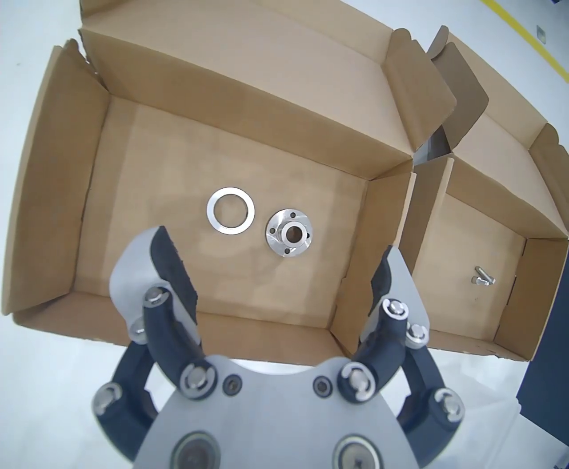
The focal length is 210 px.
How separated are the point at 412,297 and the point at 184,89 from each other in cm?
23.0

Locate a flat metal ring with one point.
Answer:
[231,208]

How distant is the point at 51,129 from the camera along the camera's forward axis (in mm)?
144

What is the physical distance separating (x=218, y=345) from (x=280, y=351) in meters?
0.063

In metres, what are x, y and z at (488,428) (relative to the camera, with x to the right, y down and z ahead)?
(0.334, 0.302, 0.286)

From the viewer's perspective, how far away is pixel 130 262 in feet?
0.279

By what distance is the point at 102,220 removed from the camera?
205mm

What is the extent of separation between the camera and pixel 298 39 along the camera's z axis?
23.4 cm

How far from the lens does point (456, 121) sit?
0.222 meters

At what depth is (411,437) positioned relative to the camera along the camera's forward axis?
0.056 meters

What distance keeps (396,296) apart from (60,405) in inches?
14.24

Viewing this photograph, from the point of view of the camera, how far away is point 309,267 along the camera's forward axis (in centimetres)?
26.1

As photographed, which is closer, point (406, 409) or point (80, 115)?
point (406, 409)

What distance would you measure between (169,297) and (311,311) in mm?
222

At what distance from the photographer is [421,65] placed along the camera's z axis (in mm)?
231

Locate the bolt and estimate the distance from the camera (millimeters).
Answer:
(482,281), 318 millimeters

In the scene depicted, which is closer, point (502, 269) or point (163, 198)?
point (163, 198)

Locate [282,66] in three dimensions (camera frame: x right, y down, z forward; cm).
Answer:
(0.4, -15.7, 18.8)

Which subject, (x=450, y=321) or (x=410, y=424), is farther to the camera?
(x=450, y=321)

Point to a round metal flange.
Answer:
(290, 232)
